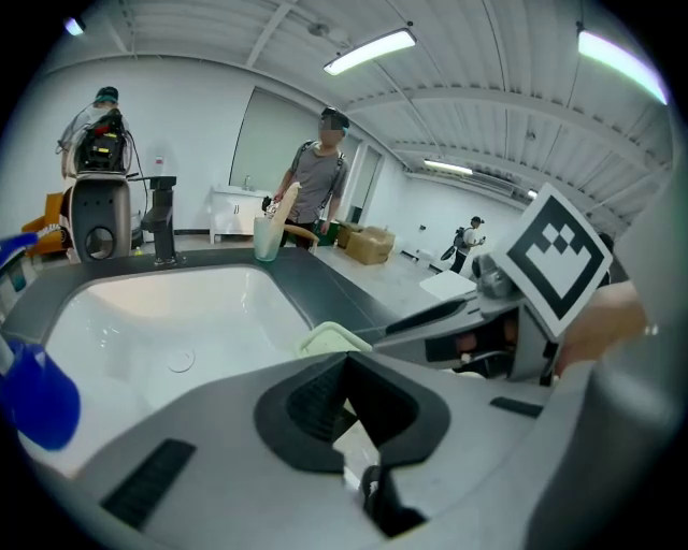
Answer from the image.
Query: Work out how much farther point (448, 185) lies from the camera than point (232, 167) does.
Result: about 5.4 feet
Query: distance from camera to point (448, 197)?
Result: about 11.8 feet
Query: Along the viewing direction, how far away is point (267, 331)?
Result: about 0.8 feet
Query: How much distance lies between point (232, 167) and point (373, 230), point to point?
Result: about 8.5 feet
Query: Are the camera and point (373, 230) separated by more than 21 feet?
Result: no
Query: 5.2 feet: is point (280, 134) farther than that from the camera?
Result: yes
Query: Straight-line distance, point (280, 134) to point (271, 222)?
Result: about 9.4 feet
Query: Would you say point (271, 222) lies more than 2 feet from where the camera is?
Result: no
